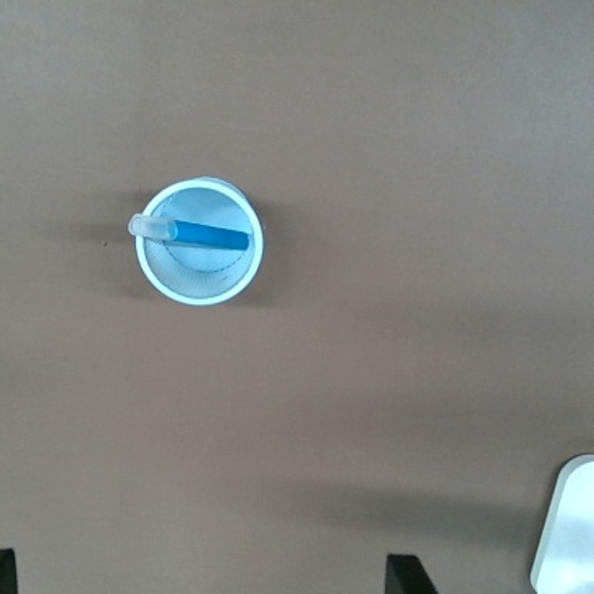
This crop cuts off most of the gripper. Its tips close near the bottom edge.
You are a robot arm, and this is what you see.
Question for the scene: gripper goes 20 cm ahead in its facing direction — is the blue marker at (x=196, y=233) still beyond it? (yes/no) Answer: Yes
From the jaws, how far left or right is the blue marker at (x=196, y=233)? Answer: Left by 2.5 cm
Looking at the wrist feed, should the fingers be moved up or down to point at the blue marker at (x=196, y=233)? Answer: Up
